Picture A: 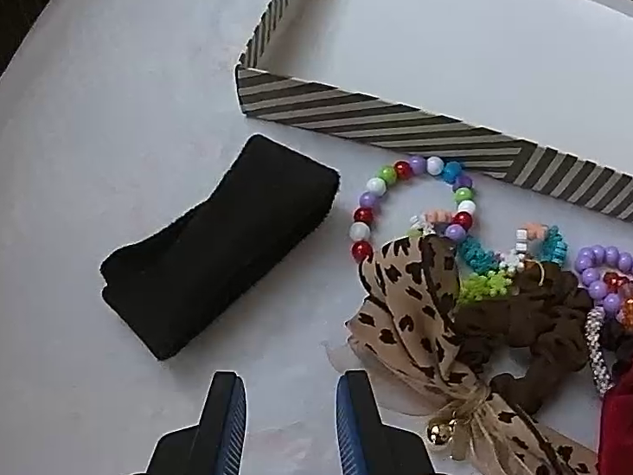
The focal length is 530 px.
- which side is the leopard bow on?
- Right
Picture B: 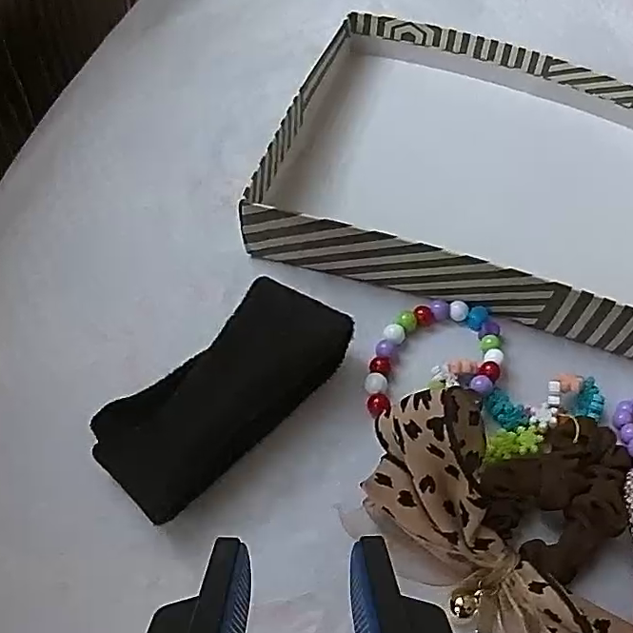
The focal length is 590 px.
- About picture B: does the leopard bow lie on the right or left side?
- Right
